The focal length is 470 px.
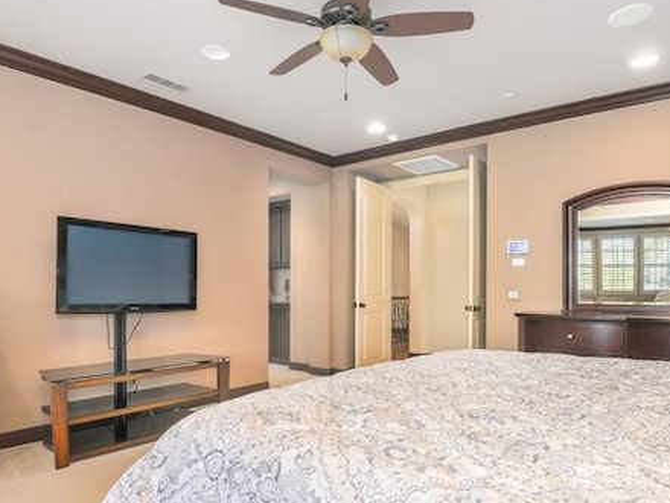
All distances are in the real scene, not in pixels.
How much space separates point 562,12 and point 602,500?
289cm

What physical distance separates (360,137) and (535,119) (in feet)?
5.91

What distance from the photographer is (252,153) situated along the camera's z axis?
16.7 ft

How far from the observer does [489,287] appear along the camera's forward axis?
14.9 feet

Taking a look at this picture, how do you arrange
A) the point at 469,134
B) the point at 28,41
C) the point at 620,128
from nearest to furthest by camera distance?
the point at 28,41 → the point at 620,128 → the point at 469,134

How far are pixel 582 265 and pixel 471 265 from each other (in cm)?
97

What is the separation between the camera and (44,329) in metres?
3.48

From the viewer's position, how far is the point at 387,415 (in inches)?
52.3

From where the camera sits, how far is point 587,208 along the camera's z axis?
159 inches

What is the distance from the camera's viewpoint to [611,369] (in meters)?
2.09

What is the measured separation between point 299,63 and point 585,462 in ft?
8.51

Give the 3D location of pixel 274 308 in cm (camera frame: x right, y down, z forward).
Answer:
(-88, 86, 694)

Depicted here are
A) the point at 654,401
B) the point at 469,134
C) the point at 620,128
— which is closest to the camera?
the point at 654,401

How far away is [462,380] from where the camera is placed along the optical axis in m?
1.86

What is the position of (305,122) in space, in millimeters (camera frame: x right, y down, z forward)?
(-285, -1267, 4753)

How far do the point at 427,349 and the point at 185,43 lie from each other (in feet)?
18.5

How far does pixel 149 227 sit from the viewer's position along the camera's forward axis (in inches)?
156

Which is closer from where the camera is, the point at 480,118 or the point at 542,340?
the point at 542,340

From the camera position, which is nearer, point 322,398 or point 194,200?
point 322,398

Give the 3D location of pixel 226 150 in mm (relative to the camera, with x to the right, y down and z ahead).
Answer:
(-1083, -1007, 4822)

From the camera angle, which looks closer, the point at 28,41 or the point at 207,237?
the point at 28,41

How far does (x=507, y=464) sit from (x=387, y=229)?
5067 millimetres

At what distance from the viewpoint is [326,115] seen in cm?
454
